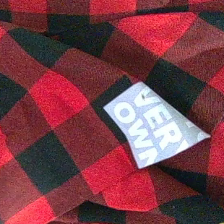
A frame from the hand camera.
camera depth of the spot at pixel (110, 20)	21.5cm
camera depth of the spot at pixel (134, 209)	21.0cm
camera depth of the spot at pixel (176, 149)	20.0cm
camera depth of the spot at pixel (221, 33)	19.6cm
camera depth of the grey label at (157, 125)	20.2cm
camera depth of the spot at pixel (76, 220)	22.6cm
